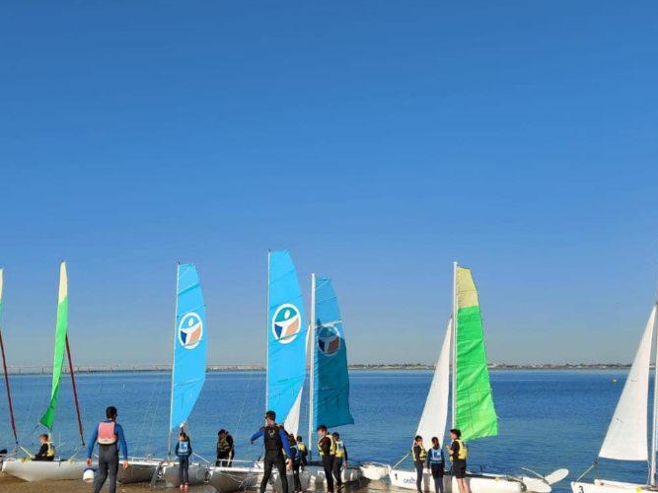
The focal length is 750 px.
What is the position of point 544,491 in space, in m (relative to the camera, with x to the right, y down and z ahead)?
(4.22, 4.86, 15.27)

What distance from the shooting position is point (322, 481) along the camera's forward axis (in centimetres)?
1596

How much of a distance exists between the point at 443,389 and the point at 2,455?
10371 millimetres

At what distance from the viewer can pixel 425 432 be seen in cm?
1787

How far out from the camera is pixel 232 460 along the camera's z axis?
15.6 m

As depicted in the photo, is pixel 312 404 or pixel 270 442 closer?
pixel 270 442

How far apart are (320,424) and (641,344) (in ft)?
23.7

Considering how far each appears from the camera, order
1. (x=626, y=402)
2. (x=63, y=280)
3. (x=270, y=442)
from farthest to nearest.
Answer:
(x=63, y=280), (x=626, y=402), (x=270, y=442)

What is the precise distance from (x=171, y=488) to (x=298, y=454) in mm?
2742

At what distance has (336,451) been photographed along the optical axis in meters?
14.9

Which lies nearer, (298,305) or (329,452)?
(329,452)

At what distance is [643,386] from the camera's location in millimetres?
15643

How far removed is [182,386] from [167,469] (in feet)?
8.47

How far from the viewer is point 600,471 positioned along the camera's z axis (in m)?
24.6

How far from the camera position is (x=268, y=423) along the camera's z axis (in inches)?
539

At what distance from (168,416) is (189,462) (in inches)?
1668

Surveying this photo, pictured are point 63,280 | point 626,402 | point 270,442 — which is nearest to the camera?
point 270,442

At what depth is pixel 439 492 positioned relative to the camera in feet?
50.1

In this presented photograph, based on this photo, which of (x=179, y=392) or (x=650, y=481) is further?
(x=179, y=392)

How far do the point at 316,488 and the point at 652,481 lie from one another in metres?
6.44

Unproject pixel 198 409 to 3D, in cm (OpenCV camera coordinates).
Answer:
(-1102, 1381, 6224)

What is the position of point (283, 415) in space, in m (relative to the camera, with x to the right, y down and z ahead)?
(-1.11, 4.08, 17.94)

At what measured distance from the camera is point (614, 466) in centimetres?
2567
